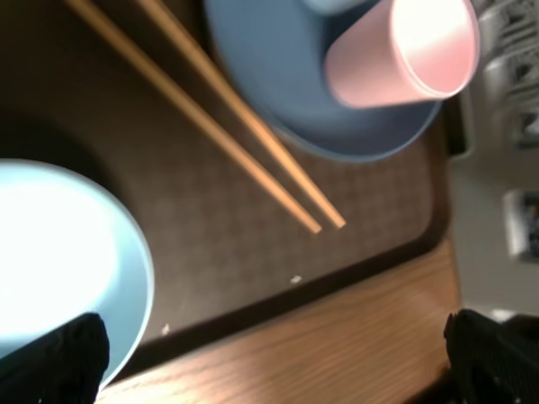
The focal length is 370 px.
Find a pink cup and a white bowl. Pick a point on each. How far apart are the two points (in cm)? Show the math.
Pink cup: pixel (402, 57), depth ≈ 20.7 cm
White bowl: pixel (30, 251), depth ≈ 19.8 cm
Difference in the image plane ≈ 23.4 cm
Depth difference = 20.7 - 19.8 = 0.9 cm
Straight-line distance = √(difference in the image plane² + depth difference²) = √(23.4² + 0.9²) = 23.4 cm
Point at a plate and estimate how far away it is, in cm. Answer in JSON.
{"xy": [273, 35], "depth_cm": 26.5}
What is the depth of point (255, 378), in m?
0.265
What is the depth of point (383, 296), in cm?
32.2
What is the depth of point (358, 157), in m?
0.242
